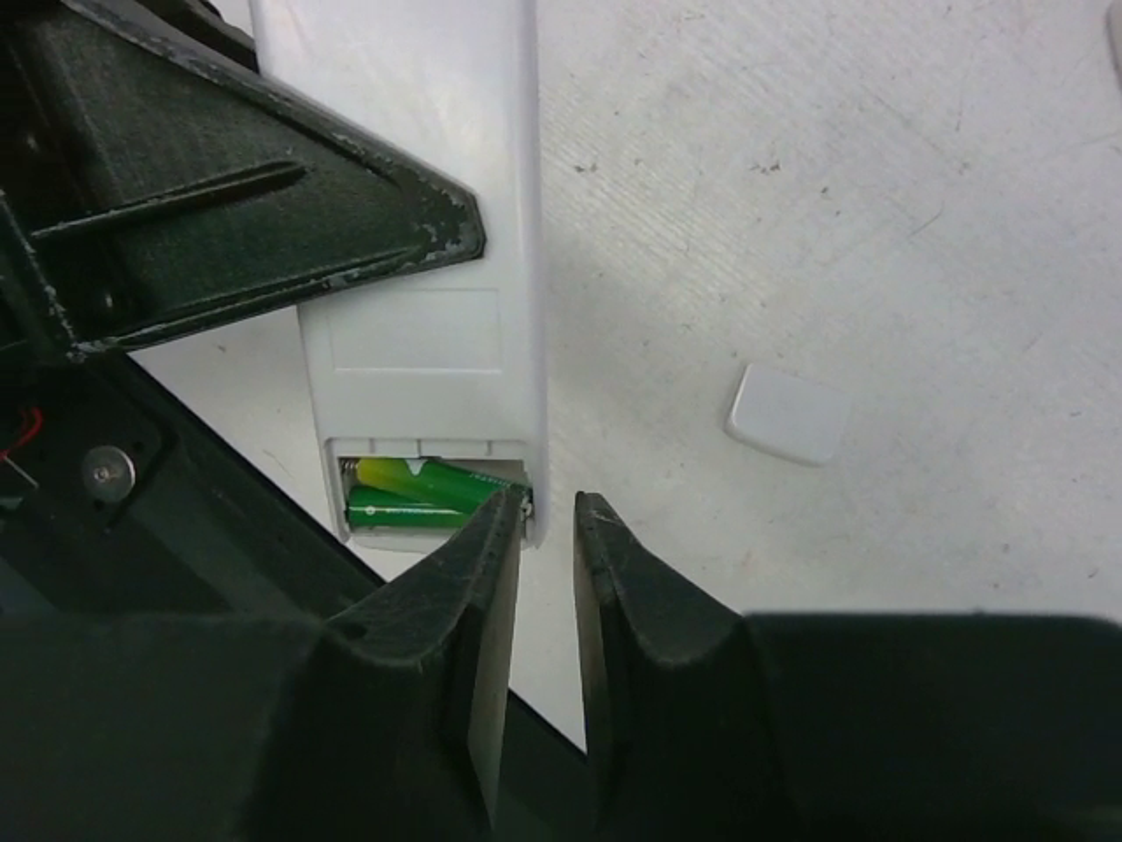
To hide the small white cover at column 789, row 413, which half of the photo should you cover, the left or right?
Right.
In a top-bottom mirrored copy of this photo, which side shows the small white cover at column 789, row 413, left or right?
Right.
